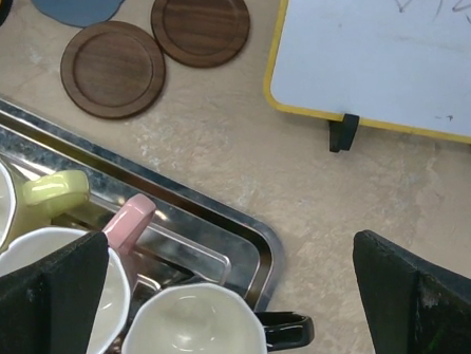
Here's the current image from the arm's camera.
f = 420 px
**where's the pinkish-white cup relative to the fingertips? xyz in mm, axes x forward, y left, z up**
(105, 66, -6)

